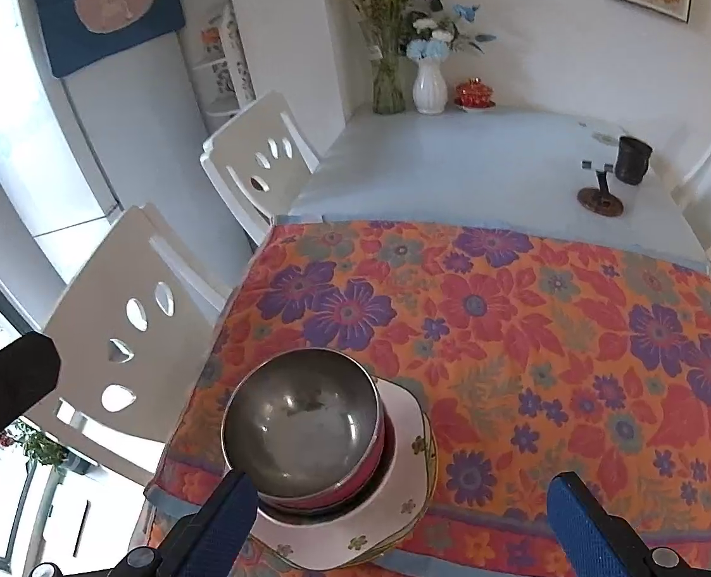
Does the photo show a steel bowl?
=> yes
